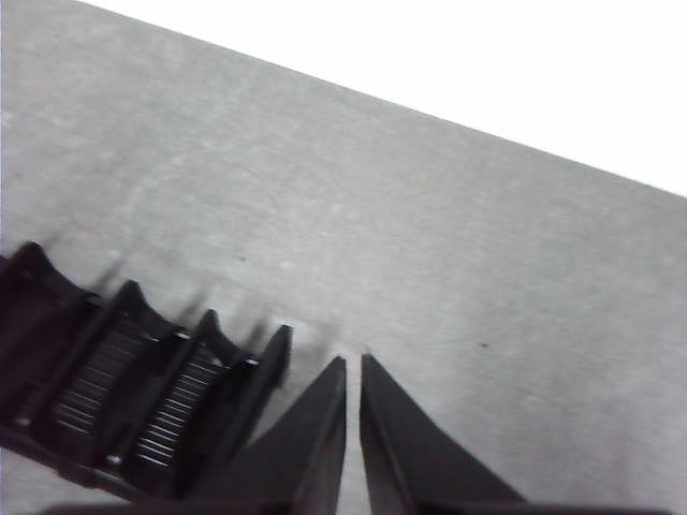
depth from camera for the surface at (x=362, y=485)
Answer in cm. 34.1 centimetres.
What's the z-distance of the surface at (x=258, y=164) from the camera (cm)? 50.9 centimetres.
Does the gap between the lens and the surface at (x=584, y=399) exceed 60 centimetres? Nope.
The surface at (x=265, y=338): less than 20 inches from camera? Yep.
